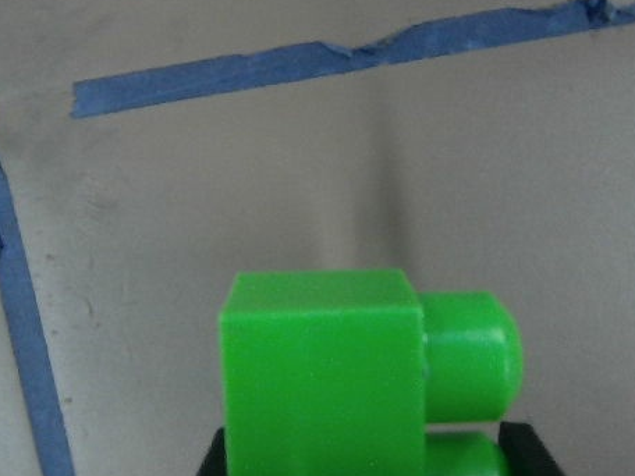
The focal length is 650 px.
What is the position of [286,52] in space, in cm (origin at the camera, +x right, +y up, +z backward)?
(-0.9, 5.3, -18.4)

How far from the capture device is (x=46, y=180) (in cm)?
19.0

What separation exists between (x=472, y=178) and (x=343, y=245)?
0.04 metres

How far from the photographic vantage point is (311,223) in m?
0.19

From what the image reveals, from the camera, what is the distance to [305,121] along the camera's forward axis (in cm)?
18.7

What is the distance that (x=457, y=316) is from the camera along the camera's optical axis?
135mm

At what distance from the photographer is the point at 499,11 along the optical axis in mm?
181

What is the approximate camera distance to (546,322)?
0.20 meters

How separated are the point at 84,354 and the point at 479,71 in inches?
5.67

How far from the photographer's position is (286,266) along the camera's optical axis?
19.3cm

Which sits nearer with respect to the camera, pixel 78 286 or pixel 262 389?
pixel 262 389

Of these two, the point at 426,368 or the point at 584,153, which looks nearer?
the point at 426,368

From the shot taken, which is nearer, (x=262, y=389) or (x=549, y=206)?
(x=262, y=389)

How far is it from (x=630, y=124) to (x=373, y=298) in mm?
107

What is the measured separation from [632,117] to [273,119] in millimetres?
104

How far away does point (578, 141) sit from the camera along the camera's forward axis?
18.7cm

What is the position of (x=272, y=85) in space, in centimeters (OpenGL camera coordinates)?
(-1.3, 4.4, -18.5)

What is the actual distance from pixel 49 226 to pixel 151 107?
1.83 inches

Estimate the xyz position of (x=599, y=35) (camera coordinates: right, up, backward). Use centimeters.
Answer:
(8.0, 5.8, -18.2)

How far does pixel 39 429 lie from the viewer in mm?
202

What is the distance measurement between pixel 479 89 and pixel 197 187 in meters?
0.09
